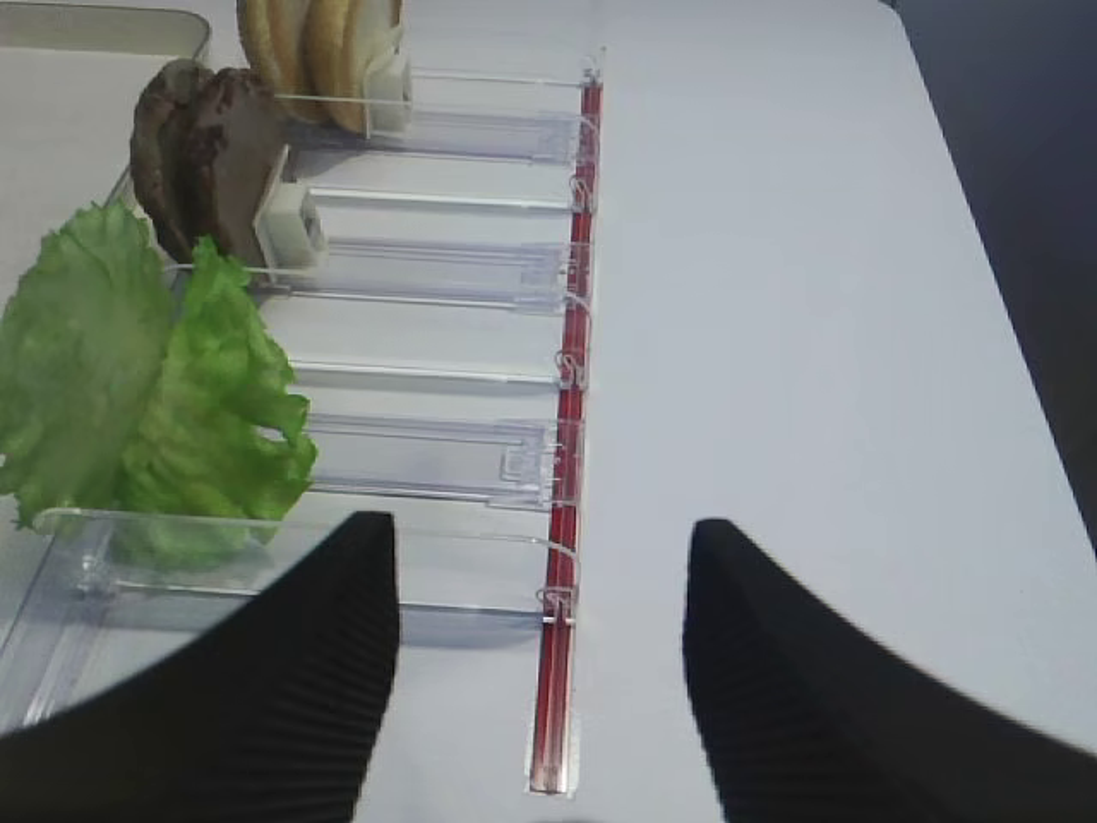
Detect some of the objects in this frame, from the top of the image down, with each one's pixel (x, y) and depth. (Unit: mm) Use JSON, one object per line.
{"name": "bread bun slice", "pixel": [271, 31], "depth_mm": 396}
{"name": "bread bun slice", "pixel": [341, 36], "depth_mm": 390}
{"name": "green lettuce leaf", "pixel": [107, 400], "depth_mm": 277}

